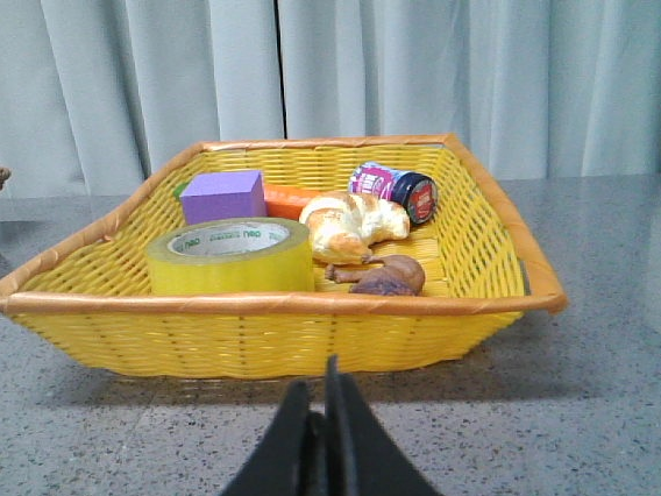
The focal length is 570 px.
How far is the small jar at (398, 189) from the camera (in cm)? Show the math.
Real size ≈ 8.7 cm
Opposite edges: (357, 167), (435, 209)
Size in the image = √((435 − 357)² + (209 − 167)²) = 89 px
Depth = focal length × real size ÷ size in the image = 570 × 8.7 ÷ 89 = 55.7 cm
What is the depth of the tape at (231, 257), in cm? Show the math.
Real size ≈ 10.4 cm
Opposite edges: (147, 258), (311, 253)
Size in the image = √((311 − 147)² + (258 − 253)²) = 164 px
Depth = focal length × real size ÷ size in the image = 570 × 10.4 ÷ 164 = 36.1 cm
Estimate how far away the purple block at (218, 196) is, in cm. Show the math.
Real size ≈ 7.3 cm
Opposite edges: (180, 201), (264, 191)
Size in the image = √((264 − 180)² + (201 − 191)²) = 85 px
Depth = focal length × real size ÷ size in the image = 570 × 7.3 ÷ 85 = 49.0 cm
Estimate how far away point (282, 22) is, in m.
0.70
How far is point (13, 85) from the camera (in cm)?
75.2
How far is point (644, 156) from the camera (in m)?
0.72
